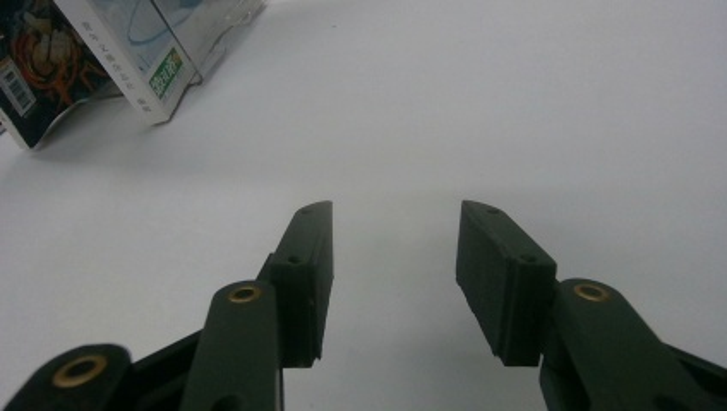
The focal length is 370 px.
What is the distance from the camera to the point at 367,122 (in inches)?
7.88

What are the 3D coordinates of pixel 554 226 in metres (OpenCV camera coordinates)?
(0.068, 0.007, 0.132)

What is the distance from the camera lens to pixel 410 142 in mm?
180

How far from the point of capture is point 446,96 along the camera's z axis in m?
0.20

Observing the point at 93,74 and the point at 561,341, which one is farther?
the point at 93,74

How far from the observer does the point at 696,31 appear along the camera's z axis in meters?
0.17

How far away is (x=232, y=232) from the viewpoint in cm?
17.6

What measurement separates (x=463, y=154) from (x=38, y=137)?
0.32 m

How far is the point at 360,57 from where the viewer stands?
0.25 metres

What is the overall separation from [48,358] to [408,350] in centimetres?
15.3

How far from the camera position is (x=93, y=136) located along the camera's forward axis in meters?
0.28

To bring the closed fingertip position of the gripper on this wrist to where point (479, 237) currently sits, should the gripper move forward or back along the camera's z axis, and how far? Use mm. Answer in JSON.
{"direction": "back", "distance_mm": 26}

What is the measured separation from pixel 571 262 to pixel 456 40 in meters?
0.16

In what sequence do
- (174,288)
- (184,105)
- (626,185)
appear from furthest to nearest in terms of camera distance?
(184,105) > (174,288) > (626,185)

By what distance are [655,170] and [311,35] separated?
0.802 feet

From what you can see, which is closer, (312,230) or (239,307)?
(239,307)

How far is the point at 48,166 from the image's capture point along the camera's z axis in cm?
26.8

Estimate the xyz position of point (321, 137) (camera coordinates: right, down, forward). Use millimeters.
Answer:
(-22, -37, 202)

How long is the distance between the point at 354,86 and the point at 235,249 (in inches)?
4.76

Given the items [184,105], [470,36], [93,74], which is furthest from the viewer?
[93,74]

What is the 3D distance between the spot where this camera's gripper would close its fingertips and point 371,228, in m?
0.04

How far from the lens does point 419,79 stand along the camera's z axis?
21.2 cm

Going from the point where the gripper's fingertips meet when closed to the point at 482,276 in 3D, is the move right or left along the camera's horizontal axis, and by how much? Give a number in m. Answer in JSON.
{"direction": "right", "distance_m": 0.018}

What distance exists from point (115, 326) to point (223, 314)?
13.0cm

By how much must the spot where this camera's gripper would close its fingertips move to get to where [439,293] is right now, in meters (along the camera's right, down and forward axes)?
(0.018, 0.023, 0.016)

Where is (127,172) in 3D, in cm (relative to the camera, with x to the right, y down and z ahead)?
(-14.9, -2.2, 23.5)

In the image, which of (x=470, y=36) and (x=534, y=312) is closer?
(x=534, y=312)
